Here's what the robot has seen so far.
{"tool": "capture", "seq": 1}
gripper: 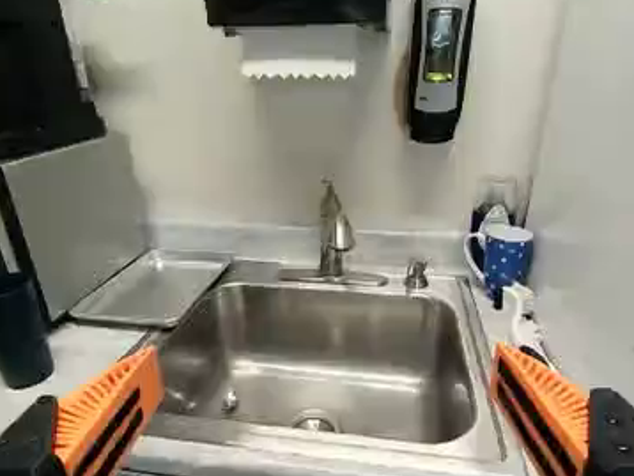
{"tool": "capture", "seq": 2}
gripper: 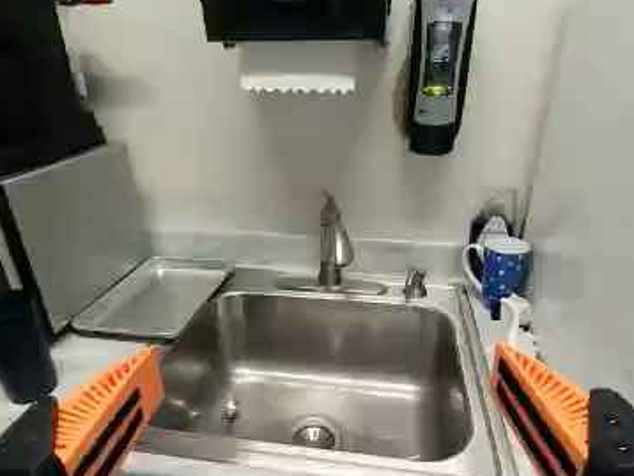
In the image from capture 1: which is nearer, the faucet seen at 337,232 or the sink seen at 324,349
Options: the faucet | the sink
the faucet
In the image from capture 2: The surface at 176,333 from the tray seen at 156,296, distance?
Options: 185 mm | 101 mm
185 mm
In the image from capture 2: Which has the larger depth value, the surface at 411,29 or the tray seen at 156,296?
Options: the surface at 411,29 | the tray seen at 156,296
the tray seen at 156,296
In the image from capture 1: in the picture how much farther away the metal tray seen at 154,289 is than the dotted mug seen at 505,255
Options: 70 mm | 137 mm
137 mm
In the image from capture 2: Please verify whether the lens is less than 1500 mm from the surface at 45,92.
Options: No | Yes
Yes
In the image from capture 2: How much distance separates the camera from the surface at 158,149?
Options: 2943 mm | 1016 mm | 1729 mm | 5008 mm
1016 mm
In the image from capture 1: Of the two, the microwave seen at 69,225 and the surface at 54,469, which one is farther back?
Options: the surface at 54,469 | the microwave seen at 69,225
the microwave seen at 69,225
